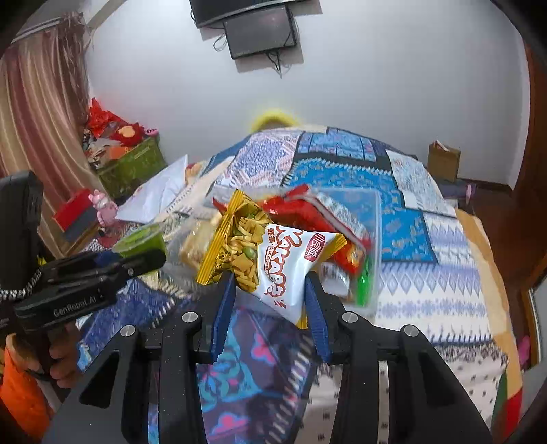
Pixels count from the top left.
patterned bedspread (x, y): (x=427, y=290)
